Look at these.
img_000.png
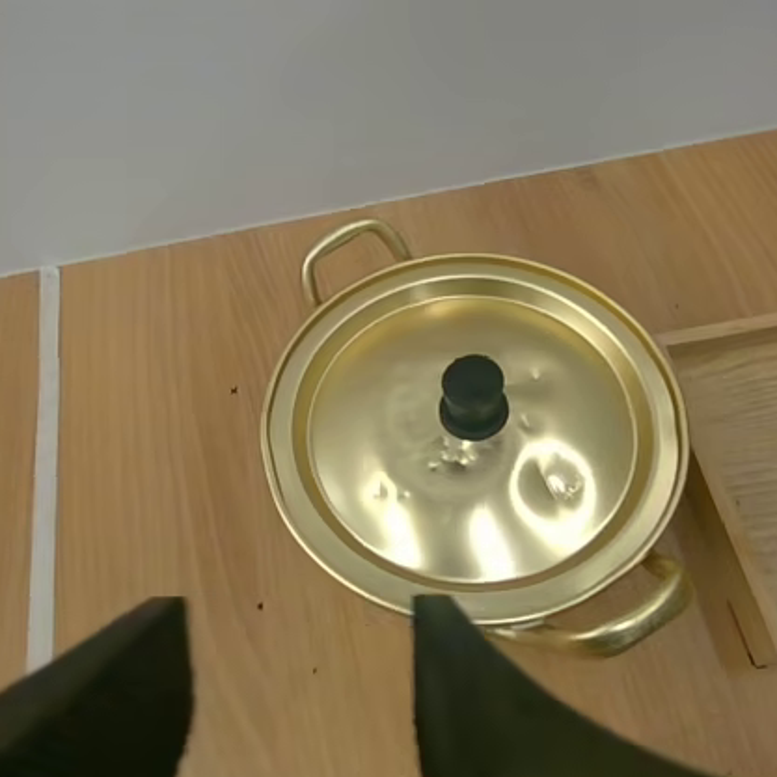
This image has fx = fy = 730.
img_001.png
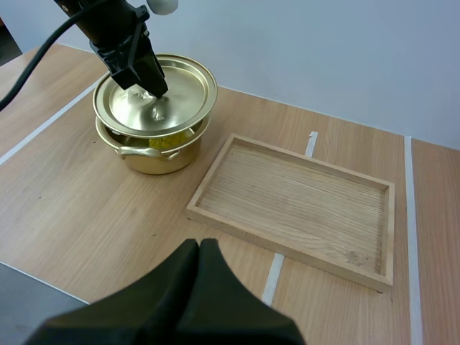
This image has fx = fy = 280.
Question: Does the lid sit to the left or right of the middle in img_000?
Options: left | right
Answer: right

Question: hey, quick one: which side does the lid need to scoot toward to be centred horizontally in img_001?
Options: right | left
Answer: right

